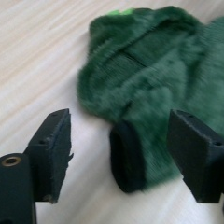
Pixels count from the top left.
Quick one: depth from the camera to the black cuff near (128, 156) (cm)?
About 11.0 centimeters.

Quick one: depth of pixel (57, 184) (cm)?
About 7.7 centimeters.

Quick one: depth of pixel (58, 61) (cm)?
About 20.2 centimeters.

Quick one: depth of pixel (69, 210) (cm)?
About 14.2 centimeters.

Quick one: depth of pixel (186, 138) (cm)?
About 8.1 centimeters.

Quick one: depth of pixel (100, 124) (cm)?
About 17.4 centimeters.

